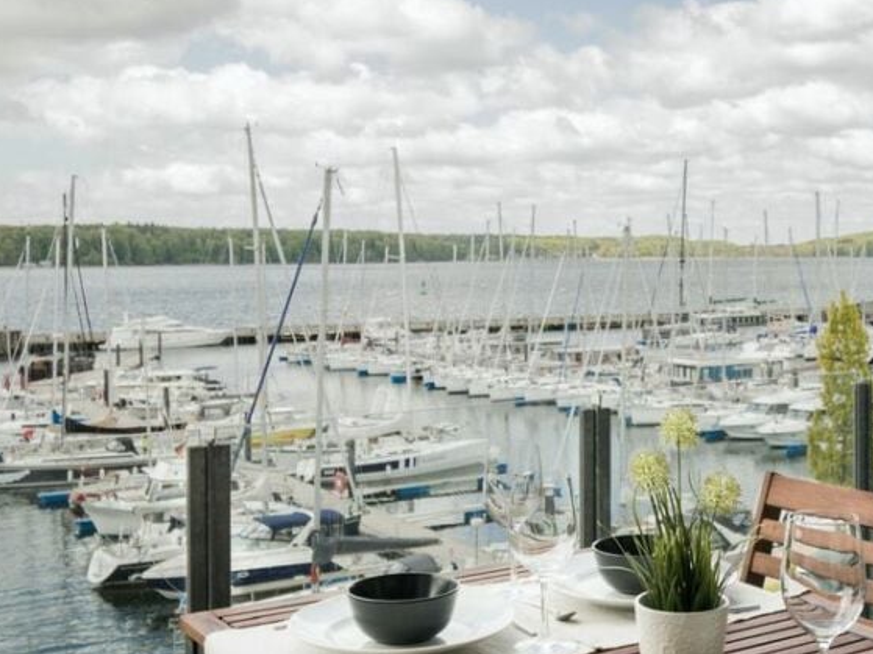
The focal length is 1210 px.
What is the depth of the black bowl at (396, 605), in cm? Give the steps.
Endpoints: (347, 593), (458, 592)
Physical size ≈ 14.7 cm
Size in pixels = √((458 - 347)² + (593 - 592)²) = 111 px
Depth = focal length · physical size / size in pixels = 1210 · 14.7 / 111 = 160.2 cm
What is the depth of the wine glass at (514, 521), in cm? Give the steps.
Endpoints: (503, 476), (535, 582)
Physical size ≈ 15.9 cm
Size in pixels = √((535 - 503)² + (582 - 476)²) = 111 px
Depth = focal length · physical size / size in pixels = 1210 · 15.9 / 111 = 173.3 cm
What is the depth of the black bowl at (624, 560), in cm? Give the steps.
Endpoints: (625, 533), (625, 596)
Physical size ≈ 9.5 cm
Size in pixels = 596 - 533 = 63 px
Depth = focal length · physical size / size in pixels = 1210 · 9.5 / 63 = 182.5 cm
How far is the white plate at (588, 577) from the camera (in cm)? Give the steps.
Endpoints: (578, 548), (630, 610)
Physical size ≈ 12.2 cm
Size in pixels = √((630 - 578)² + (610 - 548)²) = 81 px
Depth = focal length · physical size / size in pixels = 1210 · 12.2 / 81 = 182.2 cm
